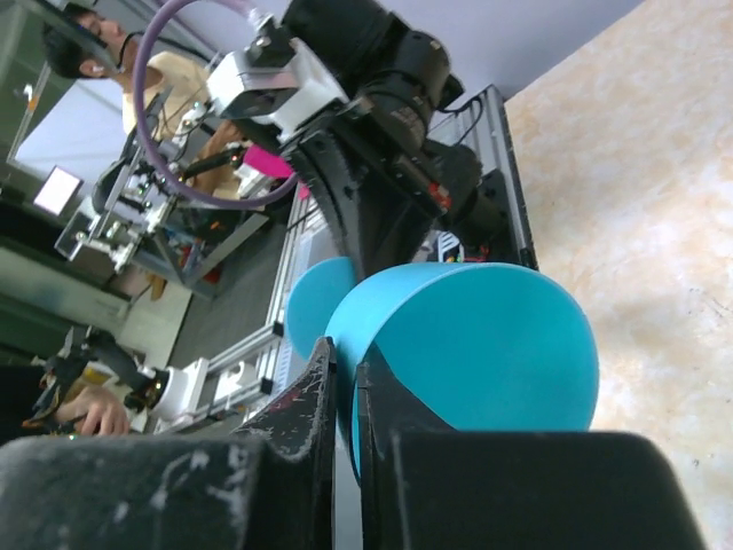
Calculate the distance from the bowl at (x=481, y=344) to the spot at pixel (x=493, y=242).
around 421 mm

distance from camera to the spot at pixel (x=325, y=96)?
around 269 mm

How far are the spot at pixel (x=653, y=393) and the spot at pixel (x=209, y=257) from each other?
around 3302 mm

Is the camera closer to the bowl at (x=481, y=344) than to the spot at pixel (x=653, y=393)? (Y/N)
Y

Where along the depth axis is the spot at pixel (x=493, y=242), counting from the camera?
around 563 mm

